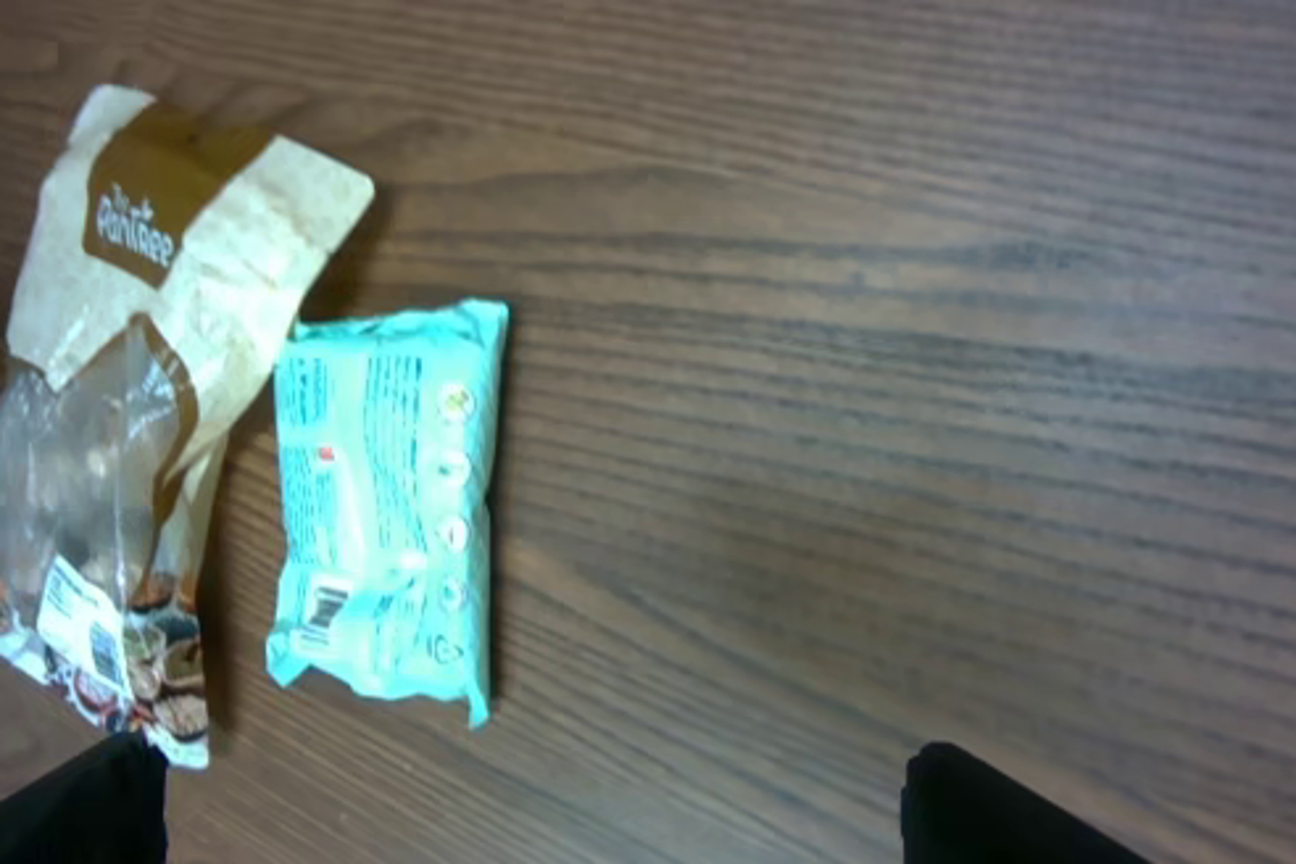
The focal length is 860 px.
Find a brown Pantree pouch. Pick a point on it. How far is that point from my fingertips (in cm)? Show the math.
Where the fingertips would meet: at (554, 784), depth ≈ 9.5 cm
Brown Pantree pouch: at (198, 214), depth ≈ 26.6 cm
Forward = object depth - fingertip depth = 26.6 - 9.5 = 17.1 cm
Right of the fingertips ≈ -11.2 cm
Down from the fingertips ≈ -11.5 cm
Straight-line distance = √(forward² + right² + down²) = √(17.1² + (-11.2)² + (-11.5)²) = 23.5 cm
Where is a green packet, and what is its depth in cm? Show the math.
Location: (391, 378)
Edge pixels: (374, 697), (392, 315)
Size in pixels = √((392 - 374)² + (697 - 315)²) = 382 px
True size ≈ 12.2 cm
Distance = focal length × true size / size in pixels = 860 × 12.2 / 382 = 27.5 cm
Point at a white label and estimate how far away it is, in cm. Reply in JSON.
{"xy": [80, 622], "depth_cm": 29.4}
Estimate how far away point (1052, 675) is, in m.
0.21
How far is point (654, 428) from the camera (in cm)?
24.9
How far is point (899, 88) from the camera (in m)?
0.22
